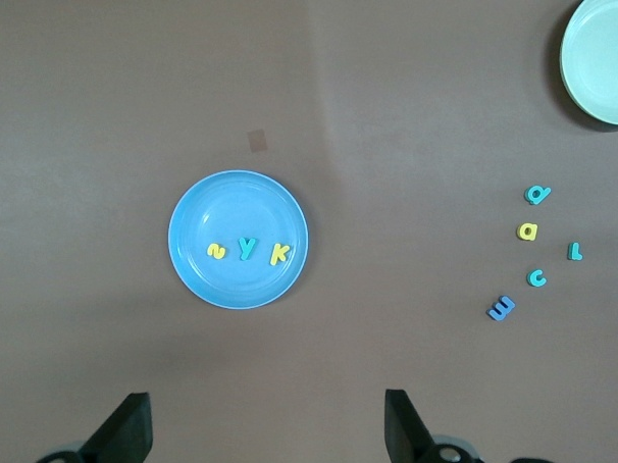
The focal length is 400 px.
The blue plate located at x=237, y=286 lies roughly 42.9 centimeters from the fingertips.
